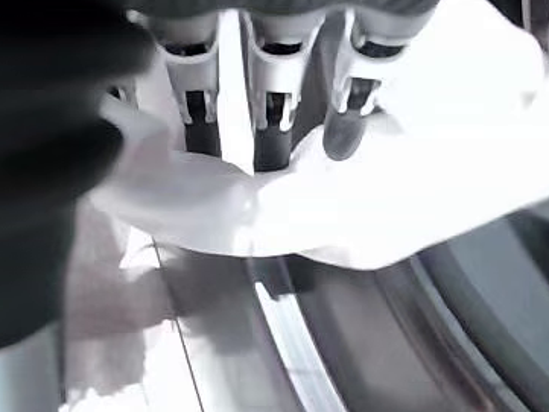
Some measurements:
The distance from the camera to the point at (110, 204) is 14.8 centimetres.
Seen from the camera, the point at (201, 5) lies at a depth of 7.3 centimetres.
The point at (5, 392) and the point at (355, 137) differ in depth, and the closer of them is the point at (5, 392).
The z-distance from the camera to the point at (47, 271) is 6.3 centimetres.
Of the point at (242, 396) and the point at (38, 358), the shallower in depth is the point at (38, 358).
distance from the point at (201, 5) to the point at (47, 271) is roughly 4.4 centimetres
